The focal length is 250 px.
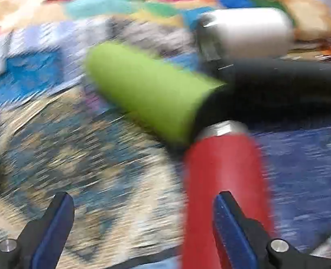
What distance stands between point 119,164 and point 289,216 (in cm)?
15.8

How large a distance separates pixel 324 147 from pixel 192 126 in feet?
0.536

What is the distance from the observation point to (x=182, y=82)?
211mm

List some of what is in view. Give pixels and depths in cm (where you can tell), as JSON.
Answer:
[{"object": "green cup", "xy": [153, 93], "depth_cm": 22.1}, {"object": "red flask", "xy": [226, 187]}]

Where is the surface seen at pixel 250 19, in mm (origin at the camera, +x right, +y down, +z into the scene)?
(116, -150, 293)

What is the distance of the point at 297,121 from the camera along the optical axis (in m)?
0.268

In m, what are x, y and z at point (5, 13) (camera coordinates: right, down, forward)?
(-0.477, -0.367, 0.574)

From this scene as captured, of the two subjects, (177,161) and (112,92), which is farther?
(112,92)

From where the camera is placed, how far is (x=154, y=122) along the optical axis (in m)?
0.230

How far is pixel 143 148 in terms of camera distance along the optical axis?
0.237 metres

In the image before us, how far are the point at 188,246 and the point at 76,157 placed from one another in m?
0.150

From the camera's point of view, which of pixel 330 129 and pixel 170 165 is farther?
pixel 330 129

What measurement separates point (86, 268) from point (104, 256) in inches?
0.63

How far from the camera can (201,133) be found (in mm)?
216

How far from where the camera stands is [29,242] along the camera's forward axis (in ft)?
0.229

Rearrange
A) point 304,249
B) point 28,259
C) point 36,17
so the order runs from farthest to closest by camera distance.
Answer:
1. point 36,17
2. point 304,249
3. point 28,259

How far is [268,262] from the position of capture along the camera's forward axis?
6.9cm

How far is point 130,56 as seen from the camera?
0.253m
